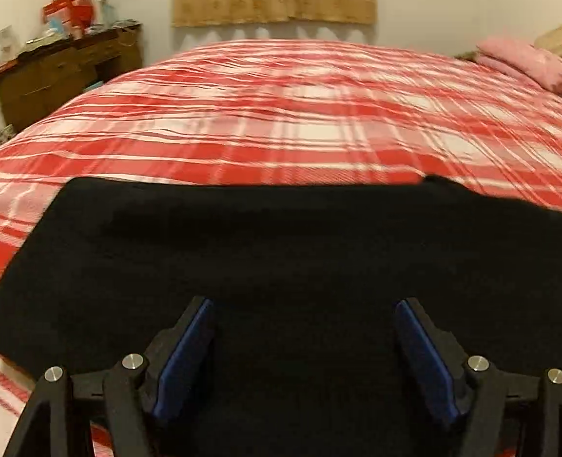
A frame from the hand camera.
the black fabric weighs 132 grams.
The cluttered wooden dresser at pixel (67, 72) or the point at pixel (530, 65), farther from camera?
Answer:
The cluttered wooden dresser
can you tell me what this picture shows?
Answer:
a robot gripper is over a piece of black fabric lying on a red and white patterned cover, with a wooden piece of furniture and a curtain in the blurry background.
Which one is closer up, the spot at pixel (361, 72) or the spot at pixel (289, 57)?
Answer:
The spot at pixel (361, 72)
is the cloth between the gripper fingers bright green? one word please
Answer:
no
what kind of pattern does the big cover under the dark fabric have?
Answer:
it has a red and white plaid pattern with crossing stripes.
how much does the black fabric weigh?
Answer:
the black fabric weighs 132 grams.
